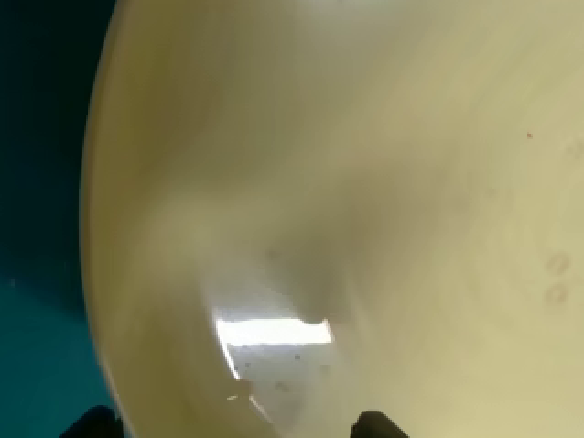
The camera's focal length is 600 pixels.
### What's the distance from my viewpoint to the spot at (469, 204)? Tell me briefly.
Around 0.107 m.

### What depth would a depth sensor at the camera report for the spot at (205, 127)? Tell me briefly.
The camera is 0.092 m from the spot at (205, 127).

### What's the z-distance of the spot at (561, 129) from the camera? Tell me briefly.
It's roughly 0.104 m from the lens.

### Where along the depth axis is the spot at (238, 198), counting from the camera? Tell me briefly.
Somewhere near 0.098 m.

